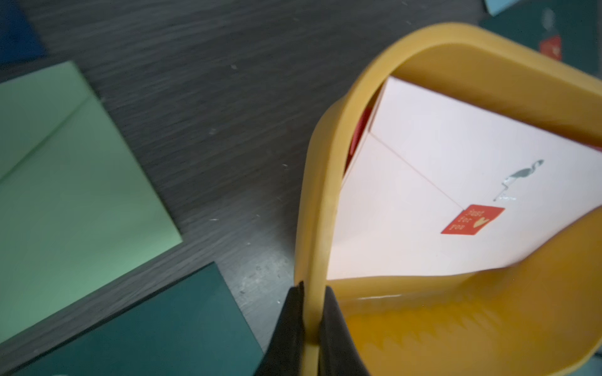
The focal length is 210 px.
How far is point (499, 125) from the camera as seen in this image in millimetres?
98

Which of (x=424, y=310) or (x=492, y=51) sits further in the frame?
(x=424, y=310)

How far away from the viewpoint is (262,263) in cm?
16.1

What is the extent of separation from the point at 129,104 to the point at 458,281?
271 millimetres

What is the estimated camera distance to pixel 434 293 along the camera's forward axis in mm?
176

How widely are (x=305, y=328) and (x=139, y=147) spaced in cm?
13.2

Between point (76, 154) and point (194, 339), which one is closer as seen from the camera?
point (76, 154)

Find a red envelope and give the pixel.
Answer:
[358, 140]

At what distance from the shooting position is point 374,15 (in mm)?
167

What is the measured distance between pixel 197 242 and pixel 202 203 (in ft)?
0.084

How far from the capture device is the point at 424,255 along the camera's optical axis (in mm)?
143

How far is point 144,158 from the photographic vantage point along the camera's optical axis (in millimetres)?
128

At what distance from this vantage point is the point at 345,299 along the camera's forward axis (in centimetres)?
15.4

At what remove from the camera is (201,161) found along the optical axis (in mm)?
138

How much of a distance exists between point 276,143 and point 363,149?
7.9 cm

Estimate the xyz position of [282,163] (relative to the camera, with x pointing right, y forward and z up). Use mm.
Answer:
(-17, 156, 13)

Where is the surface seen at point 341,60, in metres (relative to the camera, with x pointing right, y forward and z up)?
(0.028, 0.162, 0.087)

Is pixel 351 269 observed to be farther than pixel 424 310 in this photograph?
No

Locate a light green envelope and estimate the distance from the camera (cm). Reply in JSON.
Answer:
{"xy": [65, 179], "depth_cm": 11.6}
